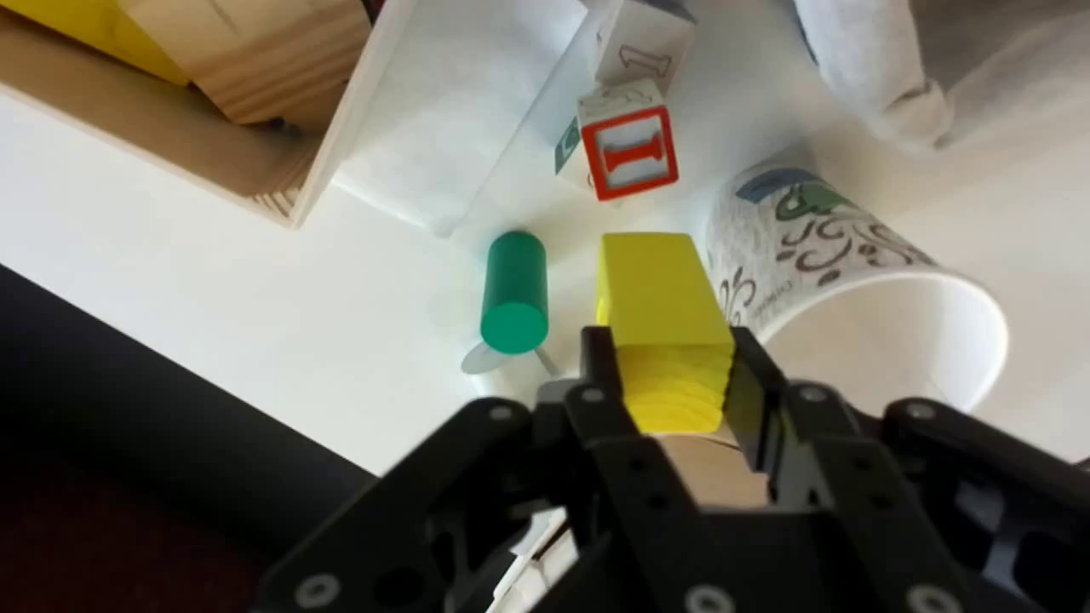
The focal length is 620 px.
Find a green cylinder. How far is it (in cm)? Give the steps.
Location: (516, 285)
Edges: (483, 292), (547, 292)
Size in the image = 547 − 483 = 64 px
Actual size ≈ 2.7 cm
Distance = focal length × actual size ÷ size in the image = 620 × 2.7 ÷ 64 = 26.2 cm
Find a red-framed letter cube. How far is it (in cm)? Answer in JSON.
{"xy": [629, 153], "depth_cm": 21.3}
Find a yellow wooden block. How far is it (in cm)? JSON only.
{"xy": [651, 285], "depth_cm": 17.4}
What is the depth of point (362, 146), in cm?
27.2
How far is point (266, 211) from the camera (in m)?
0.221
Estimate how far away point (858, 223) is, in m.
0.218
